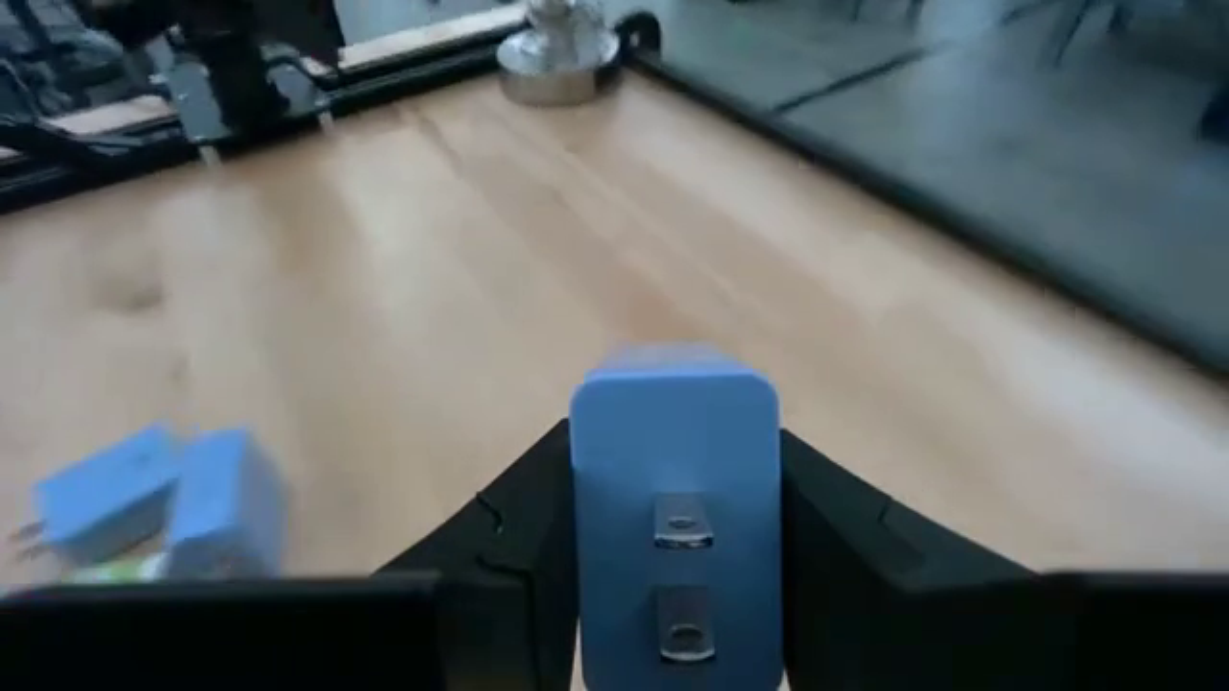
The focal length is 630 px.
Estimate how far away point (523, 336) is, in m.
0.39
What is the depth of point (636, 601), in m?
0.08
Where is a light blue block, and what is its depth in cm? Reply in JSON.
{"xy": [227, 507], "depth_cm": 26.4}
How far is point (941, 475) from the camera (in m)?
0.31
